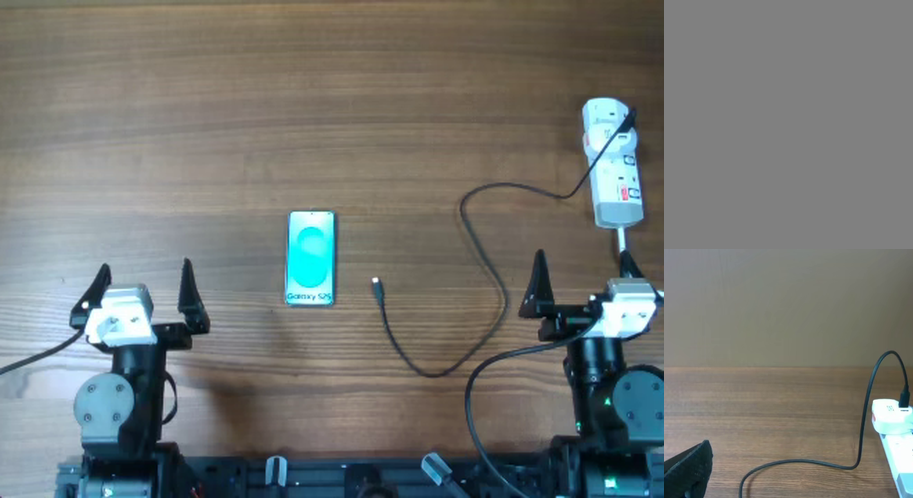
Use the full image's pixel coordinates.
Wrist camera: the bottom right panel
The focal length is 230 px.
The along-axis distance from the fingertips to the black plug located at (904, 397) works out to 9.3 in.
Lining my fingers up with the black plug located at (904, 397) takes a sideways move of 5.1 in right.
